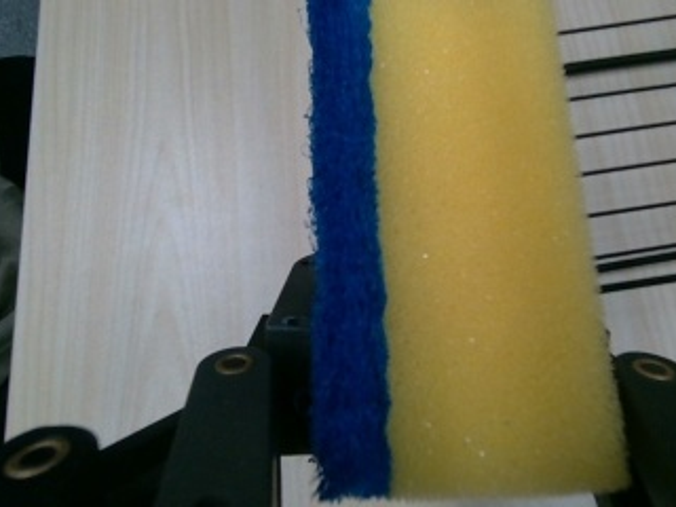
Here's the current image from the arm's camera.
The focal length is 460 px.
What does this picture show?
A black robot gripper holds a yellow sponge with a blue scrubbing layer above a light wood surface, with part of a black wire rack at the right.
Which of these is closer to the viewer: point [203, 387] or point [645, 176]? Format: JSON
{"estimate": "point [203, 387]"}
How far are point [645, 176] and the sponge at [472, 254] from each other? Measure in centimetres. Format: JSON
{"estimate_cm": 20.8}
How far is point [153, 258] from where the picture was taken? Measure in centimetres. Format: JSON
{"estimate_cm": 22.7}
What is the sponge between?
The gripper's black fingers
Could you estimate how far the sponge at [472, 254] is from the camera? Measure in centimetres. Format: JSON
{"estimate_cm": 6.4}
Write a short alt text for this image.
A yellow and blue sponge held in a black gripper over a pale wooden table.
